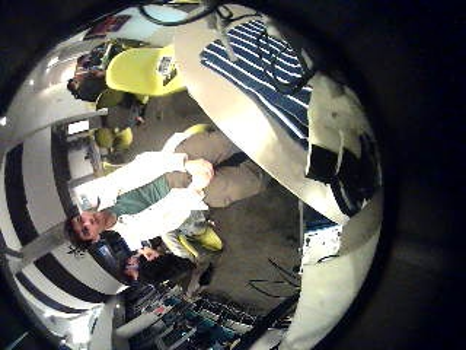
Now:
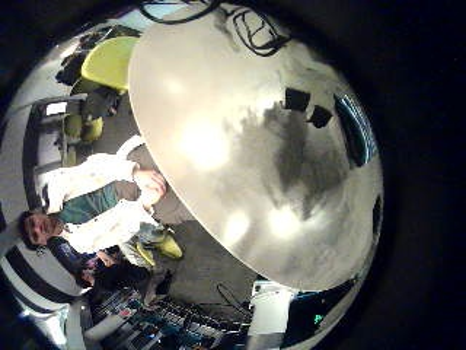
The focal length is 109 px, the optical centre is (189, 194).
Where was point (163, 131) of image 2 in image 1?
[231, 116]
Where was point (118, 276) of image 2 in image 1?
[163, 267]
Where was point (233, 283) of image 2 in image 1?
[273, 274]
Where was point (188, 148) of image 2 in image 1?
[251, 123]
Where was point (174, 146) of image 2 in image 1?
[240, 124]
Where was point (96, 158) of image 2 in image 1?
[145, 156]
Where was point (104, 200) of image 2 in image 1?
[156, 191]
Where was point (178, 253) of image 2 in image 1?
[218, 244]
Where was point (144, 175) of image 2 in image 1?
[194, 163]
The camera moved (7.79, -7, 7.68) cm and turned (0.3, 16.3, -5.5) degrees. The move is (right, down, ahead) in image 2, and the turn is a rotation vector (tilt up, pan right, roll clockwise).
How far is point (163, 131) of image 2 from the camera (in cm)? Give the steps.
Match in image 1: (231, 116)
Lens distortion: too large to triangulate
Depth ~ 12.6 cm
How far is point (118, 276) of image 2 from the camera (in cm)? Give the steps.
Match in image 1: (163, 267)
Lens distortion: too large to triangulate
Depth ~ 76.7 cm
